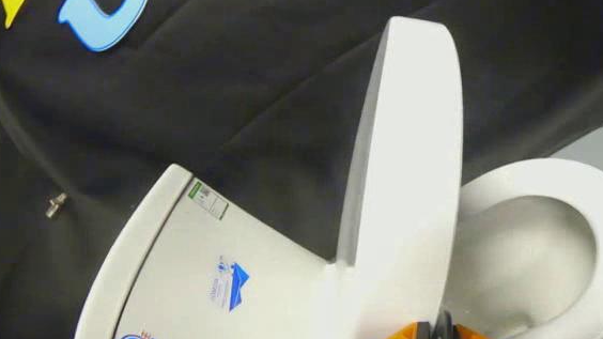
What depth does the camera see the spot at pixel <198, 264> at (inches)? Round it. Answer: 17 in.
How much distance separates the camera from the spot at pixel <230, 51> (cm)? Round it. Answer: Around 79 cm.
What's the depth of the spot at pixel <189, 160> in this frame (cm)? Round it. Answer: Around 98 cm.
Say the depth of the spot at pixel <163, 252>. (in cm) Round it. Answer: The spot at pixel <163, 252> sits about 41 cm away.
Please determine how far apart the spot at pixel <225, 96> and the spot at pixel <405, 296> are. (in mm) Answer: I get 813 mm.
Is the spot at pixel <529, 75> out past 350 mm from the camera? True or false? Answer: true
